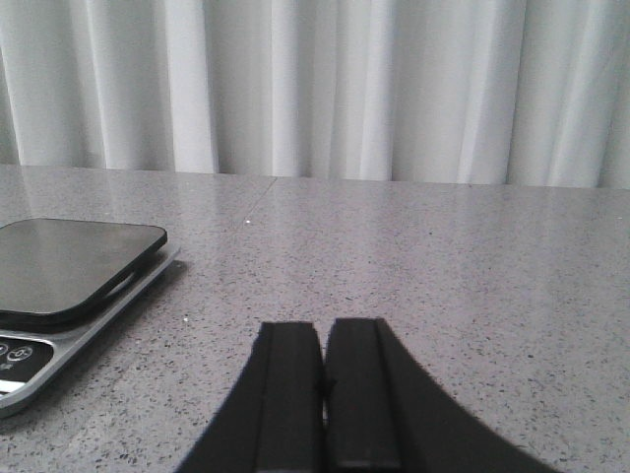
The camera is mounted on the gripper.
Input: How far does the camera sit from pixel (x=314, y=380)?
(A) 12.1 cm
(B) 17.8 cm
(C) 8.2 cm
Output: (C) 8.2 cm
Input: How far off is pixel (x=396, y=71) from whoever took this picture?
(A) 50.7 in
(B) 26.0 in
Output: (B) 26.0 in
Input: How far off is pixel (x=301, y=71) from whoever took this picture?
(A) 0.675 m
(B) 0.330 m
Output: (A) 0.675 m
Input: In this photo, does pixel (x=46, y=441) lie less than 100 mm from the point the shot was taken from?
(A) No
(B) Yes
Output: (A) No
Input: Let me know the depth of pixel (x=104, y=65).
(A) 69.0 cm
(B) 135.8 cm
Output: (A) 69.0 cm
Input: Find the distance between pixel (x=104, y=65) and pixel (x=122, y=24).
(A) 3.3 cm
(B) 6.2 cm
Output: (B) 6.2 cm
